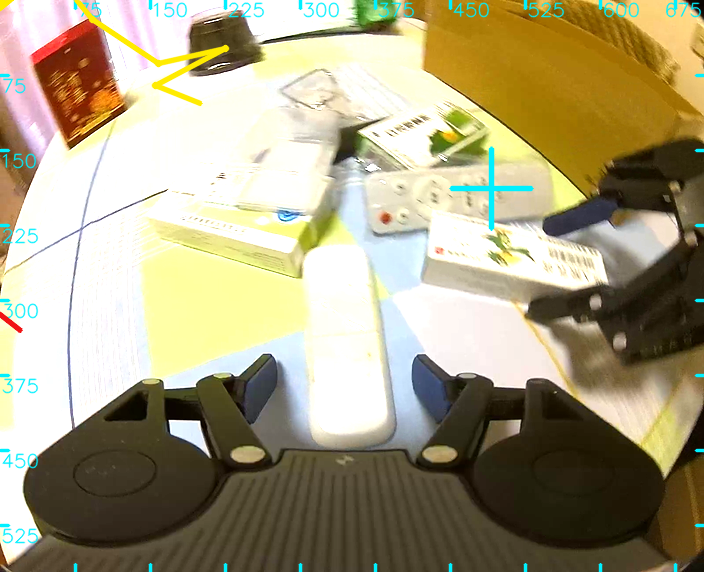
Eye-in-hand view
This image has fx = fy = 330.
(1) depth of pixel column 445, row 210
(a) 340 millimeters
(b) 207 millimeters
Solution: b
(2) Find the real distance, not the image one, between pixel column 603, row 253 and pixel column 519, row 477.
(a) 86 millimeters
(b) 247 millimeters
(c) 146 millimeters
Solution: b
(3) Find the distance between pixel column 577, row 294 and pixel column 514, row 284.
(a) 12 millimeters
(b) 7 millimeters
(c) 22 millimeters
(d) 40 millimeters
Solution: d
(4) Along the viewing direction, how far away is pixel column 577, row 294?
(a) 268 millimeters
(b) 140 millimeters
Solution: b
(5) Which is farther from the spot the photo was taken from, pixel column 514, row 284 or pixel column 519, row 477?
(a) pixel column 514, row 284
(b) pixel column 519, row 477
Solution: a
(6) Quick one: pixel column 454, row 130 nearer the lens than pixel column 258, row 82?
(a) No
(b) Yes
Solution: b
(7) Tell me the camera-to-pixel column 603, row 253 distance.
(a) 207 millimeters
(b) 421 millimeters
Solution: a
